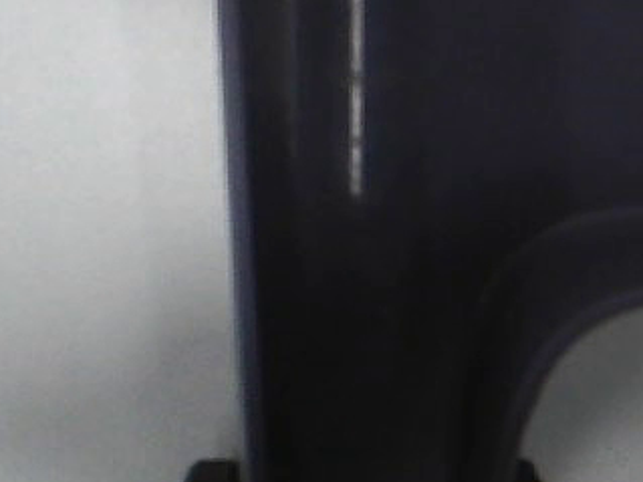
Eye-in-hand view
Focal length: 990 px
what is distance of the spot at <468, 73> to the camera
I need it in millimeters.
Roughly 115 millimeters.
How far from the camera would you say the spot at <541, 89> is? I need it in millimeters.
Roughly 116 millimeters.
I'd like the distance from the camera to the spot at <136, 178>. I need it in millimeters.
Roughly 113 millimeters.
